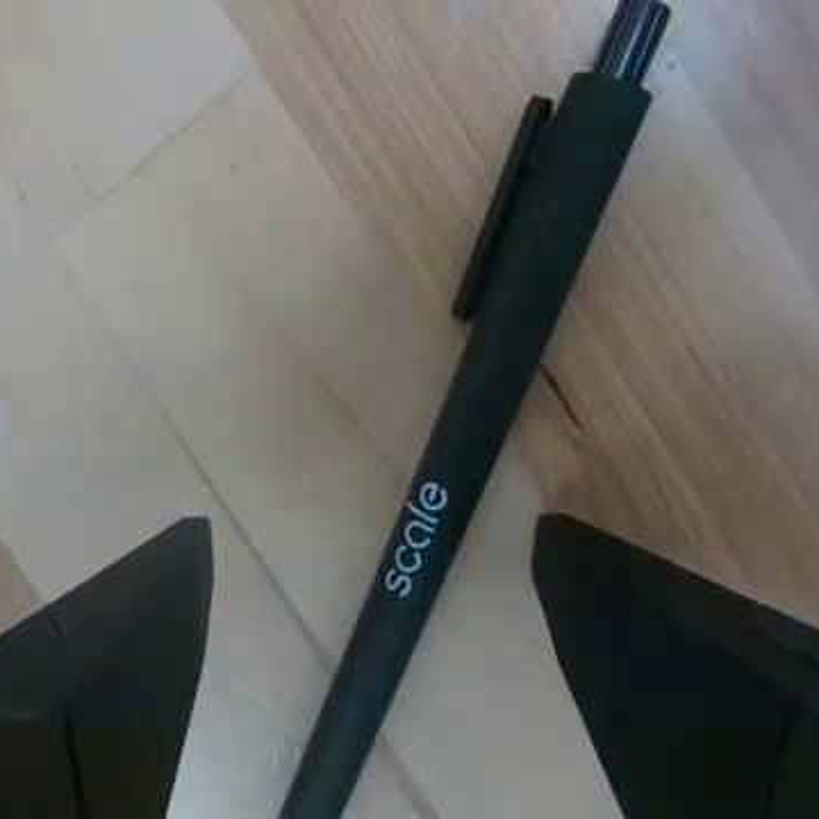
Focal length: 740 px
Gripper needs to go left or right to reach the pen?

right

